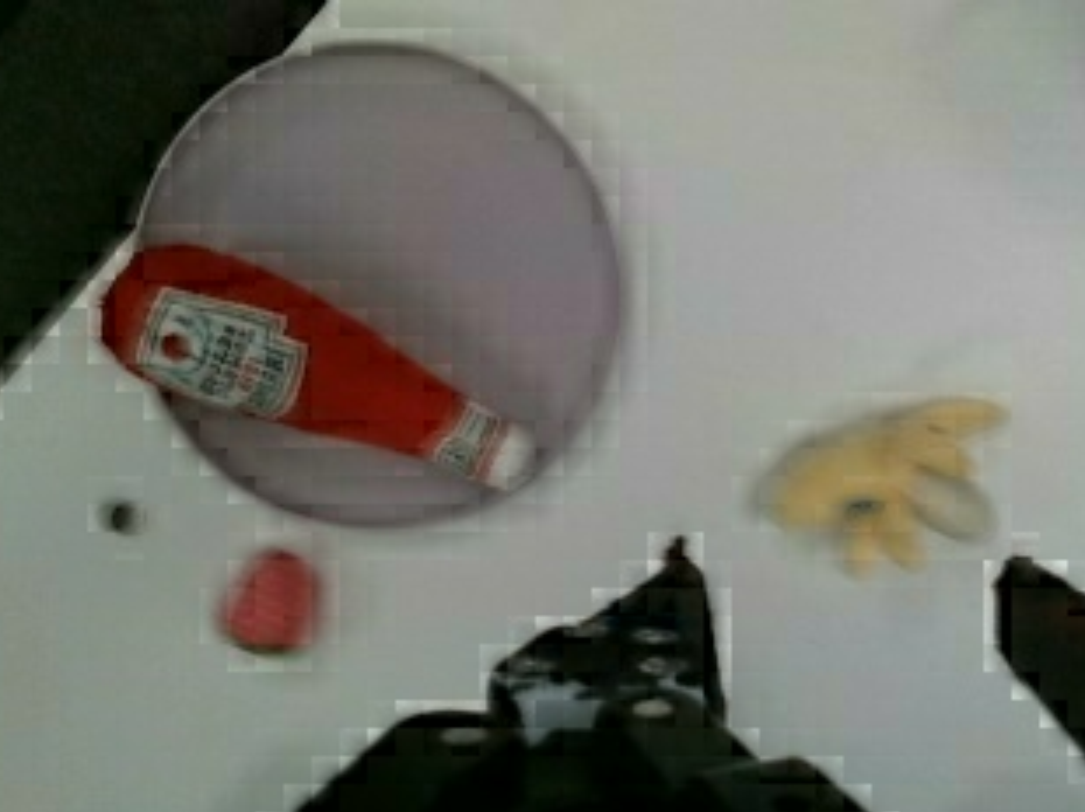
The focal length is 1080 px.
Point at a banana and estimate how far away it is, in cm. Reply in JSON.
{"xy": [883, 481], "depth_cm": 56.9}
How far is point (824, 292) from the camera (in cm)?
57.6
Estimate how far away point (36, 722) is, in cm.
55.3
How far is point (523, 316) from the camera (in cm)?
57.0
